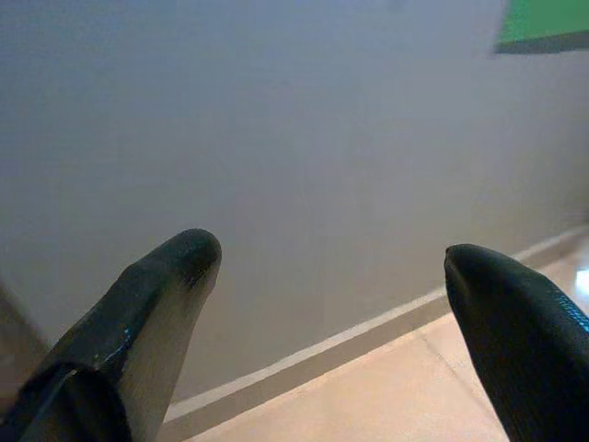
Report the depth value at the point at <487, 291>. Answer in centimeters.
8.2 centimeters
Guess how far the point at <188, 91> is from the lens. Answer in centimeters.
36.2 centimeters
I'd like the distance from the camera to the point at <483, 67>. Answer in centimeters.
51.5 centimeters
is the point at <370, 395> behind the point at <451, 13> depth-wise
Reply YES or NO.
YES
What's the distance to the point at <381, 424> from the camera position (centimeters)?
72.7 centimeters
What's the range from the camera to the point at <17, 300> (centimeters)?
40.7 centimeters
